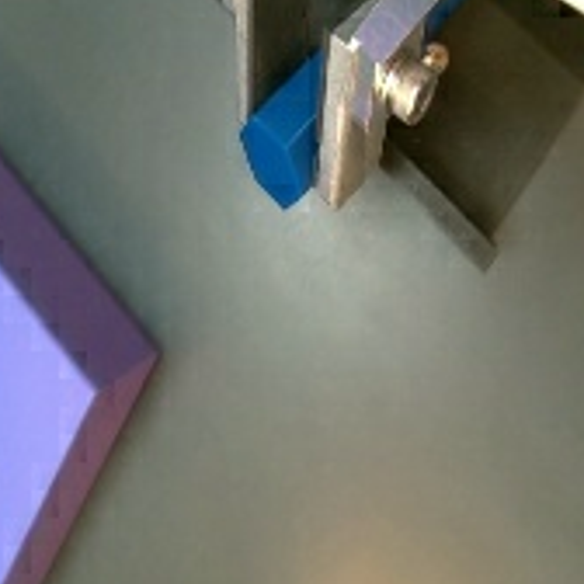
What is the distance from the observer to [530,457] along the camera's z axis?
0.724ft

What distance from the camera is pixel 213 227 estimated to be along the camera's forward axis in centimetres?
24.7

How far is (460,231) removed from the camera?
170 millimetres

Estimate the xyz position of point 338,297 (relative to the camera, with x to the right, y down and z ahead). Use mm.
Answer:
(20, 1, 235)

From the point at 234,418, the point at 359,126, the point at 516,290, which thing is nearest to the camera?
the point at 359,126

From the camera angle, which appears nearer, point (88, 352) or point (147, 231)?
point (88, 352)

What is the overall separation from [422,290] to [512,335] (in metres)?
0.037

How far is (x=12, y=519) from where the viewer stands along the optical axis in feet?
0.764

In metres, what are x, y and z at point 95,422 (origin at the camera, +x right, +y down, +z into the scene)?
(-0.083, 0.041, 0.231)

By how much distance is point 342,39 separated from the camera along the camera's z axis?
115mm

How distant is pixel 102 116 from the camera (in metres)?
0.257

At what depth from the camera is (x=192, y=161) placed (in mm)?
246

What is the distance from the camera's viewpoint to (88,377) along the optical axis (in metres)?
0.214

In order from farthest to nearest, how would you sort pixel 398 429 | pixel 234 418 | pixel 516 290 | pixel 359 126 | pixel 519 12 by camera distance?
1. pixel 234 418
2. pixel 398 429
3. pixel 516 290
4. pixel 519 12
5. pixel 359 126

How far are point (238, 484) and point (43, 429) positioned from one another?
89mm

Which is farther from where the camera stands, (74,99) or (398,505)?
(74,99)

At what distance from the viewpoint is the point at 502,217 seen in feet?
0.675

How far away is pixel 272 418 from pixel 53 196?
0.139 meters

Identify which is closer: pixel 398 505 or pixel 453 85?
pixel 453 85

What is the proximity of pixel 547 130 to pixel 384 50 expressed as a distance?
0.114m

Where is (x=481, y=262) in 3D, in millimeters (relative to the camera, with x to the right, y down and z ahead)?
(59, -7, 170)

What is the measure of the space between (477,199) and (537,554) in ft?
0.359

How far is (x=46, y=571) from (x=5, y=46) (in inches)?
8.21
